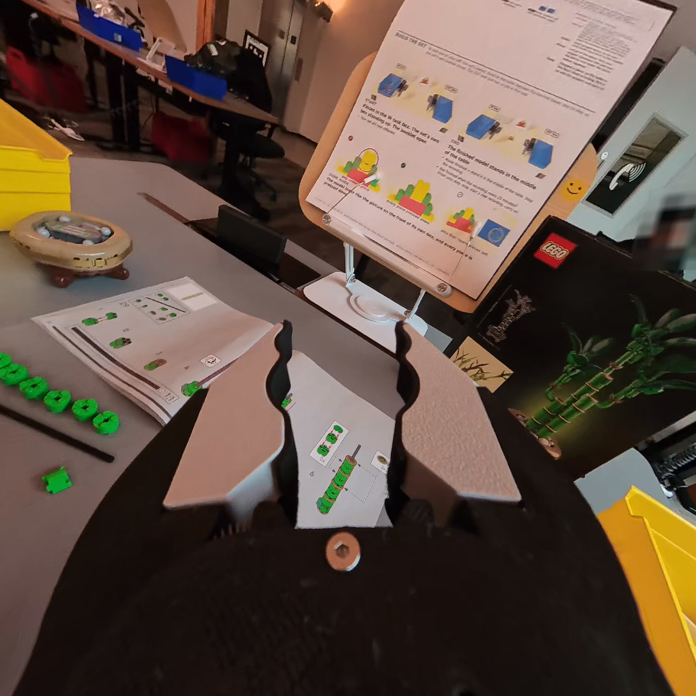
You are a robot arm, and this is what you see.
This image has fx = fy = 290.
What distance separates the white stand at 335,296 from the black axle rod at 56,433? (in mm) About 411 millimeters.
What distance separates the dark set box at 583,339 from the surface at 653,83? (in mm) About 4241 millimeters.
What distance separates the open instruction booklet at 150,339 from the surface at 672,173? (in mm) About 4845 millimeters.
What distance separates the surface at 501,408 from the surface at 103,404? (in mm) About 314 millimeters.
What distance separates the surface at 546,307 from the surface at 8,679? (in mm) About 447 millimeters.
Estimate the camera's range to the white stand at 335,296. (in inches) About 21.5 inches.
